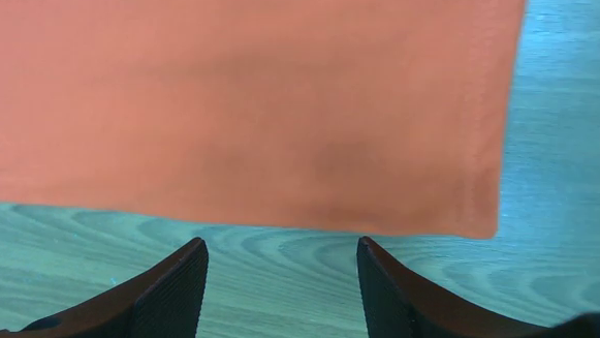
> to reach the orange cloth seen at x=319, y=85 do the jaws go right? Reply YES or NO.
YES
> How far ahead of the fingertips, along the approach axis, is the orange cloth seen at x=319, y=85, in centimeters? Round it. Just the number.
8
